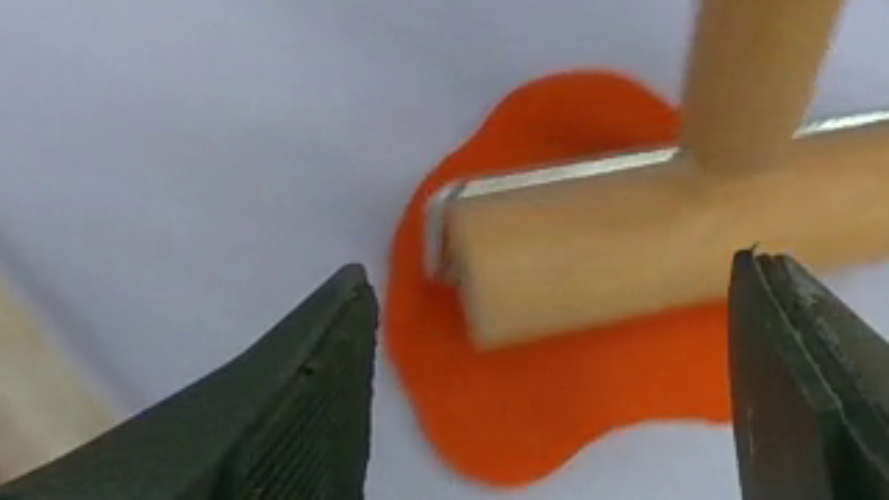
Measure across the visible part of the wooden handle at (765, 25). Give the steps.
Actual size: about 2.1 cm
Edge pixels: (698, 12), (831, 39)
Size in pixels = sqrt((831 - 698)^2 + (39 - 12)^2) = 136 px
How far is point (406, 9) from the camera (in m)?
0.305
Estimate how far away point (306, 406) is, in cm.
9.9
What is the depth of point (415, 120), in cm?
29.3
